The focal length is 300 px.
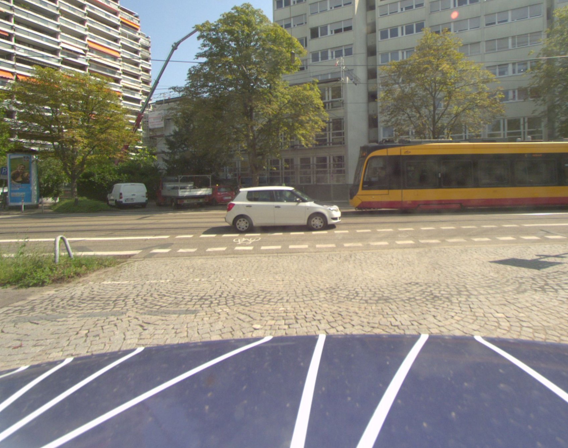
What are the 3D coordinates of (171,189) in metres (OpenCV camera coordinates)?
(-7.44, -2.43, 21.44)

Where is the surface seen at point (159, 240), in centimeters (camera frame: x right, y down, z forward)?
(-394, 44, 1053)

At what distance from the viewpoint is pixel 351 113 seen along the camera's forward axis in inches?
1130

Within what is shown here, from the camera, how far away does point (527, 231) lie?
8911 millimetres

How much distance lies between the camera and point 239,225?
10209 mm

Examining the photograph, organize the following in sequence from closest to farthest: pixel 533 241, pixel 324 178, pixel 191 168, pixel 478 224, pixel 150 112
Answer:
pixel 533 241
pixel 478 224
pixel 191 168
pixel 324 178
pixel 150 112

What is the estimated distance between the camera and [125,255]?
347 inches

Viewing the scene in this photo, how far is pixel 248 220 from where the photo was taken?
33.5ft

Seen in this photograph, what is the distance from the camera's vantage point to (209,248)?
9009 mm

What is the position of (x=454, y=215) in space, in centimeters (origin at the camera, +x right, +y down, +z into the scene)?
(796, -36, 1322)

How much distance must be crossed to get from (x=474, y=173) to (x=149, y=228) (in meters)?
15.9

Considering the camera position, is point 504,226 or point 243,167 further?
point 243,167

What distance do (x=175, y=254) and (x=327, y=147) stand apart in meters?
23.5

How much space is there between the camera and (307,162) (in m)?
32.9

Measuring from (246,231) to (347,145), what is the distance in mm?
20776

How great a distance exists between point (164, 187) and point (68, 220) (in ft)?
21.0

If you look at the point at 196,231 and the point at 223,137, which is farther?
the point at 223,137

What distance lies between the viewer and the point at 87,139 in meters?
24.5

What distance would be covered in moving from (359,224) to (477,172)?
8384 millimetres

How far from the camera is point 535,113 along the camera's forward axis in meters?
26.2

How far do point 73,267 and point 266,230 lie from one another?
5.55 m

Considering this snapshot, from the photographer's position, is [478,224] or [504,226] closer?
[504,226]

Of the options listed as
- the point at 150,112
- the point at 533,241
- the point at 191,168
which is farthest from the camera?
the point at 150,112
